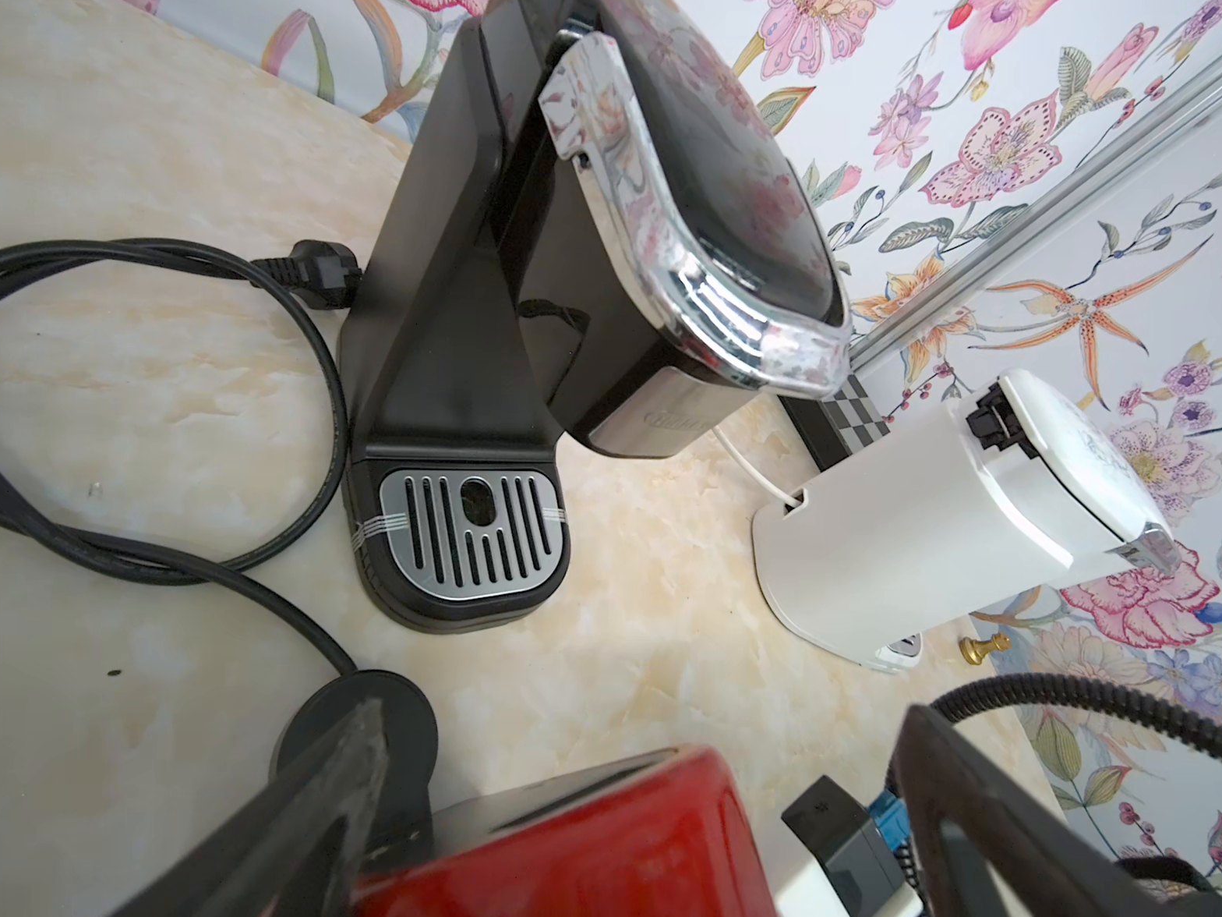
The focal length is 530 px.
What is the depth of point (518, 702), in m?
0.275
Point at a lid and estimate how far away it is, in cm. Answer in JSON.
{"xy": [1089, 468], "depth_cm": 30.9}
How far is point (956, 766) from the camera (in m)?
0.081
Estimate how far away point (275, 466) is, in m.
0.261
